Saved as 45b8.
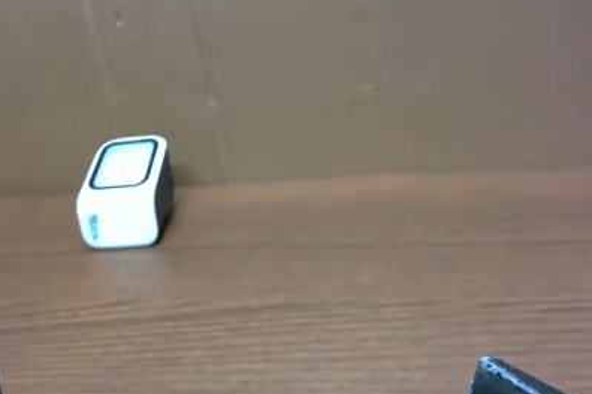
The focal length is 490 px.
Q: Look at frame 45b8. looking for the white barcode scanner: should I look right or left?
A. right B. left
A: B.
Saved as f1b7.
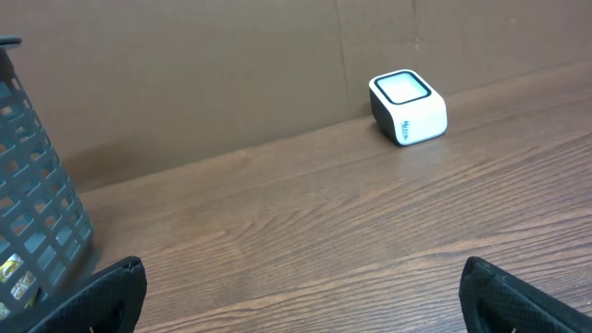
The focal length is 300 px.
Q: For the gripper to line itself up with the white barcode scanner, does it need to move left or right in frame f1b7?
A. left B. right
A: B.
